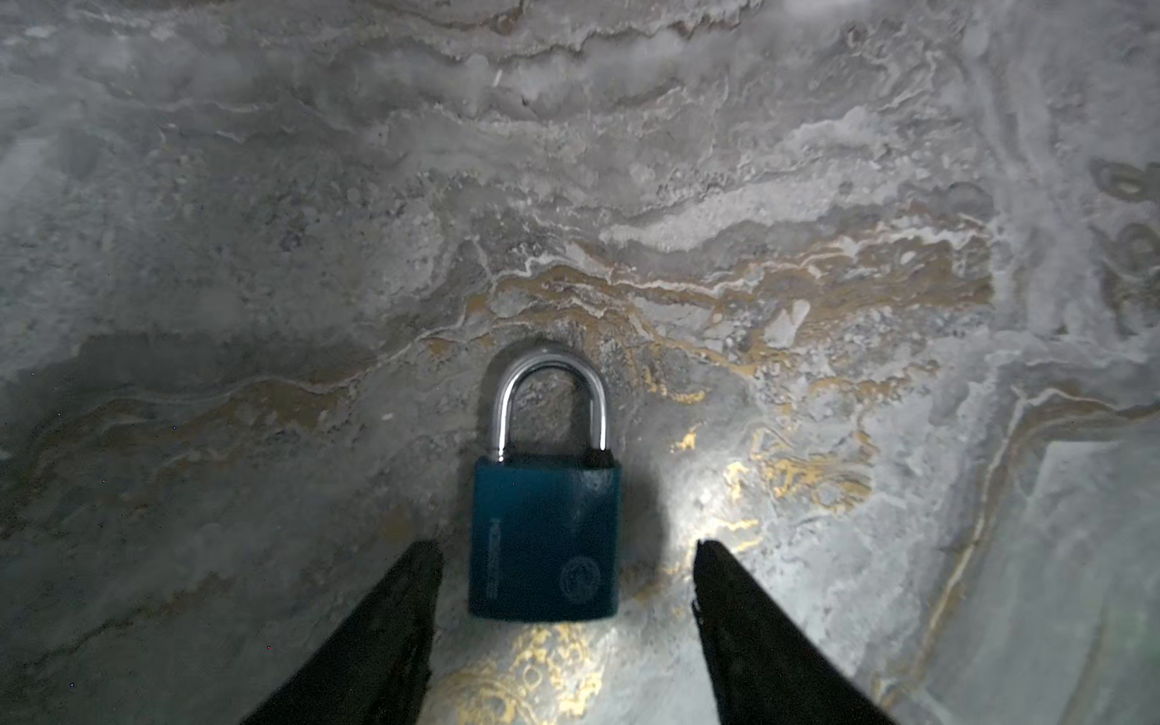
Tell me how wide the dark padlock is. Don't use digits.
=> four centimetres
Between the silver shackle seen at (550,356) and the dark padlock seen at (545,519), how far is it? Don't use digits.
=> four centimetres
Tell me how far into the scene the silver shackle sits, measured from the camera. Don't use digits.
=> eleven centimetres
